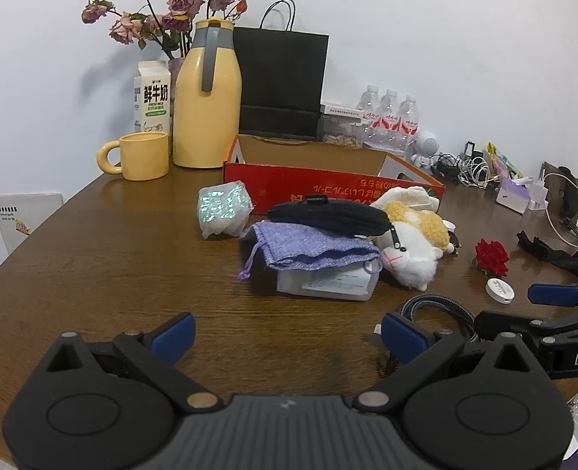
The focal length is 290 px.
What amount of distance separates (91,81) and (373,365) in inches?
37.44

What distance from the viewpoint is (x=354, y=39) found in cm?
67.4

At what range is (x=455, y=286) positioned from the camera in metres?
0.29

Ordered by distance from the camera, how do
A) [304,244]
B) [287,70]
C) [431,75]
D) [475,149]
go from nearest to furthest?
[304,244]
[287,70]
[431,75]
[475,149]

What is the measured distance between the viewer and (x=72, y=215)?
1.105ft

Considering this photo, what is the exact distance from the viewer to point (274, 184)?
368 millimetres

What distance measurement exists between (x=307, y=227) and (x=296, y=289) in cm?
5.7

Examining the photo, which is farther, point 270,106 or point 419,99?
point 419,99

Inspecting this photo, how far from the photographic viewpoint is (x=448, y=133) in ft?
2.72

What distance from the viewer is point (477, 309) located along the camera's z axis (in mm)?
255

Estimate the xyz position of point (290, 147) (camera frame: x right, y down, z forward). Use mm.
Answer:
(4, -174, 568)

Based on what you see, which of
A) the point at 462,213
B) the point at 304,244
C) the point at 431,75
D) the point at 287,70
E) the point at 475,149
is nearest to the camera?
the point at 304,244

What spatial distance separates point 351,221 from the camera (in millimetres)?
240

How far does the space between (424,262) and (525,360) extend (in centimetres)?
20.4

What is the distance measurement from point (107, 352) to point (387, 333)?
0.12 metres

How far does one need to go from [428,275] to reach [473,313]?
6.8 centimetres

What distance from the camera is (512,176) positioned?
79.7 cm

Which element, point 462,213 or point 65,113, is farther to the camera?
point 65,113

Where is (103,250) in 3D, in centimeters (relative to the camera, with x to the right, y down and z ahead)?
(-20.4, 1.6, 27.4)

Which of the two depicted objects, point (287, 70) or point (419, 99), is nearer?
point (287, 70)

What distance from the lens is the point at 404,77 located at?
73.5cm

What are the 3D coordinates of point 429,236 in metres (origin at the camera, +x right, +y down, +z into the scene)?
(0.162, 0.001, 0.310)

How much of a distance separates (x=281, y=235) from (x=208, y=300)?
8.2cm
